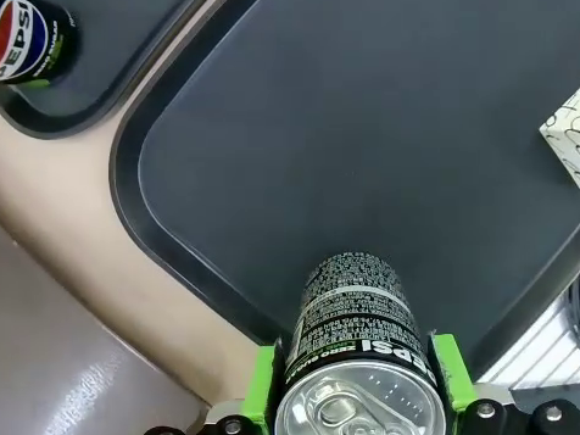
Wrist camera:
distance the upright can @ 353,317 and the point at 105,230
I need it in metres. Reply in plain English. As the crow flies, the upright can @ 353,317 to the point at 105,230 is 0.185 m.
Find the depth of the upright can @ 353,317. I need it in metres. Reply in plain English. The depth at the upright can @ 353,317 is 0.135 m.
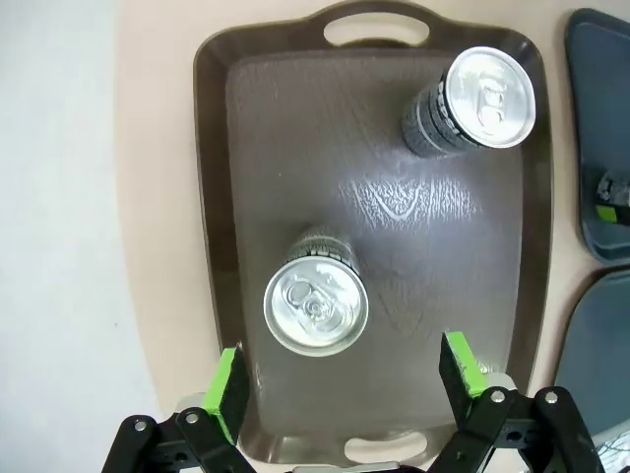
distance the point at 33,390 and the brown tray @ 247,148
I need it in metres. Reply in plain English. As the crow flies, the point at 33,390 to the brown tray @ 247,148 is 0.433 m.
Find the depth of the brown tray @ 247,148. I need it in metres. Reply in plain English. The depth at the brown tray @ 247,148 is 0.274 m.
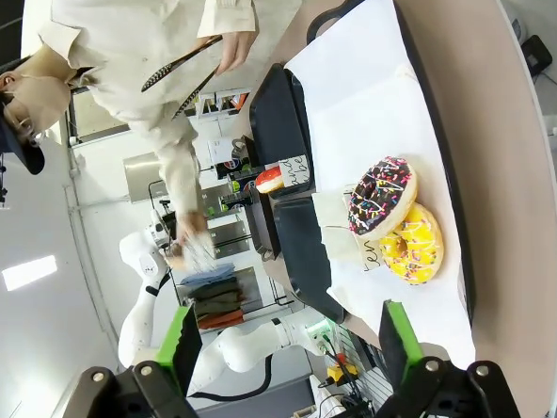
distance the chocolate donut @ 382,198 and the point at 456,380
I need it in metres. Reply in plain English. As the crow flies, the chocolate donut @ 382,198 to the point at 456,380 is 0.247 m.
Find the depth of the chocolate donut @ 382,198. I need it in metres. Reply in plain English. The depth at the chocolate donut @ 382,198 is 0.318 m.
